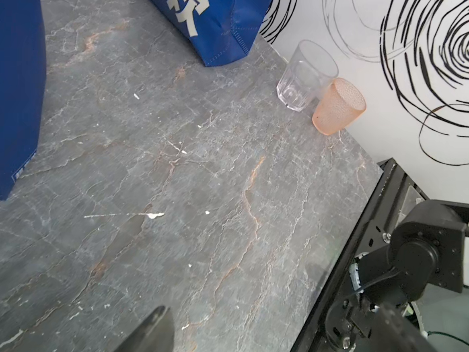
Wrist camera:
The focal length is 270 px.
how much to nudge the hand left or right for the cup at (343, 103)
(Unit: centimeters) 11.8cm right, approximately.
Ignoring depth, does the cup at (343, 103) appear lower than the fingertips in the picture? No.
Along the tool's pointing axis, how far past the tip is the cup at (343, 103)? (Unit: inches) 14.8in ahead.
